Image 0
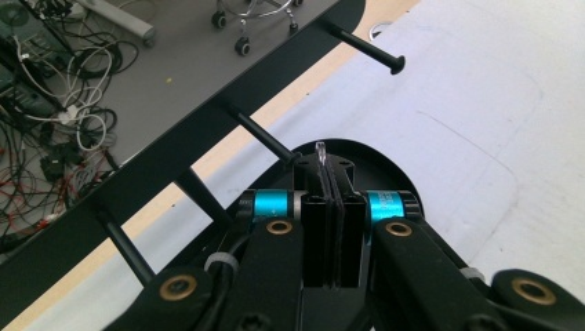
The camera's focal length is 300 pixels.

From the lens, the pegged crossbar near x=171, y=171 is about five inches away.
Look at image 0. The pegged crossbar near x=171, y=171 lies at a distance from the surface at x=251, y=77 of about two inches.
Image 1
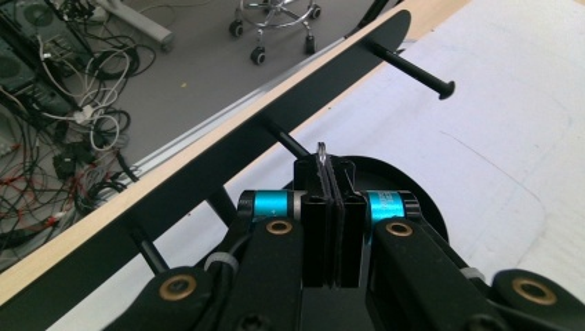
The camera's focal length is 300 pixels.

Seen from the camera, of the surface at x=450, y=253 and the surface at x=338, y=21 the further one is the surface at x=338, y=21.
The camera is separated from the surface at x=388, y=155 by thirteen inches.
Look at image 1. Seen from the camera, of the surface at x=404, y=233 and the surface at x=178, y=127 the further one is the surface at x=178, y=127.
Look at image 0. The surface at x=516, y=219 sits eleven inches from the camera.
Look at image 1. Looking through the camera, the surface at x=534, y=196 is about twelve inches away.
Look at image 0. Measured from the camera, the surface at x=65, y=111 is forty-six inches away.
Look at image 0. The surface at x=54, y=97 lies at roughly forty-six inches from the camera.
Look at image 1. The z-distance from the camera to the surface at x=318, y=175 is four inches.
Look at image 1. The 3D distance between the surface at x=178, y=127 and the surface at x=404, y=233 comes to forty-nine inches.
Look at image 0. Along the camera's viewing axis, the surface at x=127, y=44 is fifty-four inches out.
